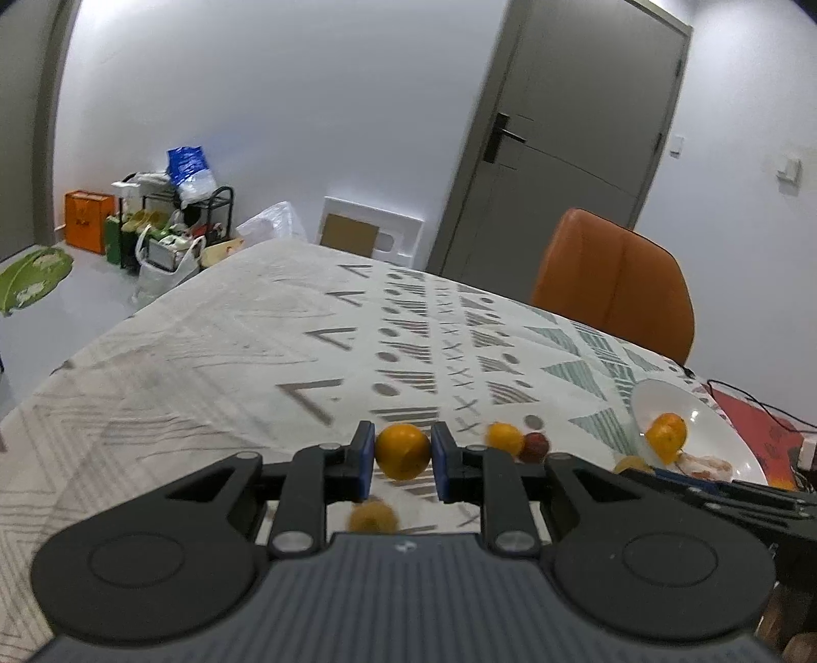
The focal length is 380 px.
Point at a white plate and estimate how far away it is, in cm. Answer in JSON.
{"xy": [710, 436], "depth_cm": 32.2}
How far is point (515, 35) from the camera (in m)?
1.20
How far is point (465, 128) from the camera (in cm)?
144.2
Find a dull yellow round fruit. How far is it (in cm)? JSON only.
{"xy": [401, 445], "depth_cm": 13.1}
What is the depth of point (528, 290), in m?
1.76
